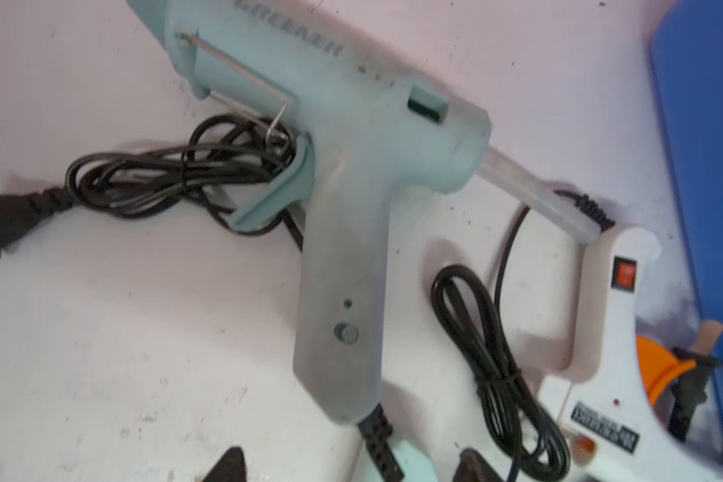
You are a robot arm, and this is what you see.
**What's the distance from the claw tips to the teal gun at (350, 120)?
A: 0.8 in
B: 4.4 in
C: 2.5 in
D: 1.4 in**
B

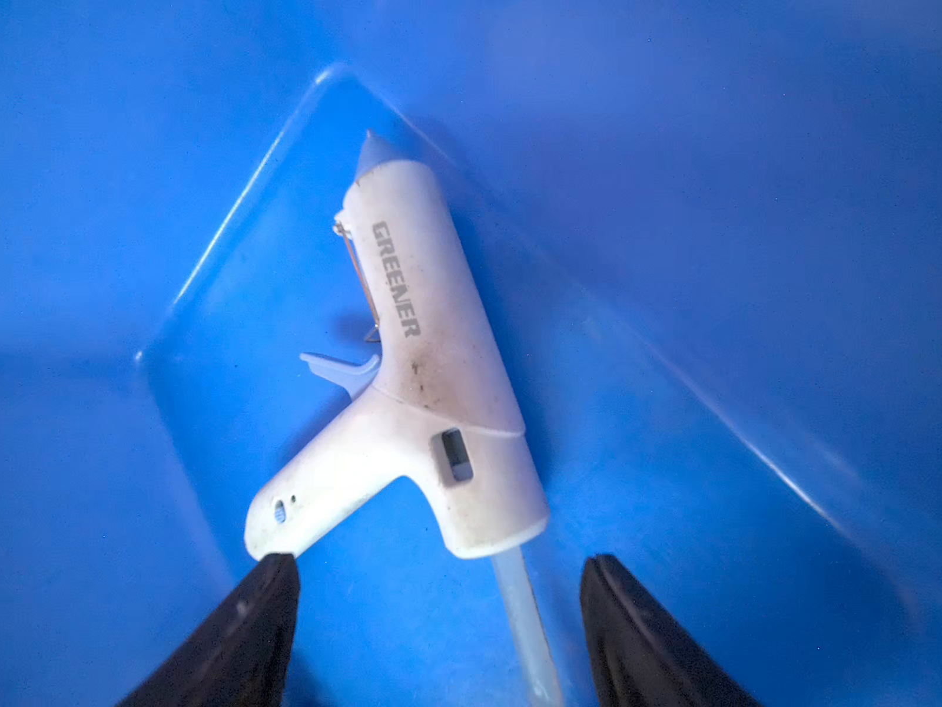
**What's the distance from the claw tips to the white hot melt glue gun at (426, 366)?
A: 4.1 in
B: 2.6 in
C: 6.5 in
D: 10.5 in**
B

